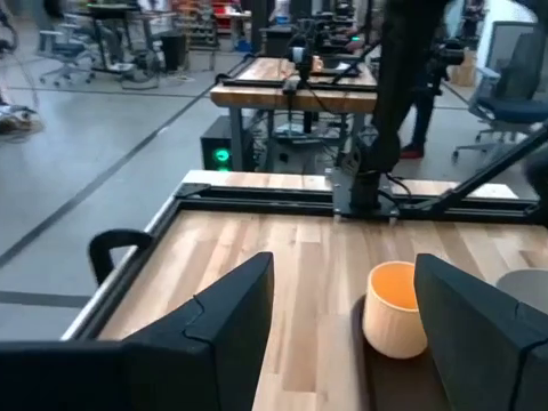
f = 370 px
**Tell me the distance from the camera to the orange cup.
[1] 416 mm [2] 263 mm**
1

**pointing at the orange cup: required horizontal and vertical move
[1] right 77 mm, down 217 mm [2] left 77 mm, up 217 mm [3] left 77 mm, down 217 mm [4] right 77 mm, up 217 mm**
1

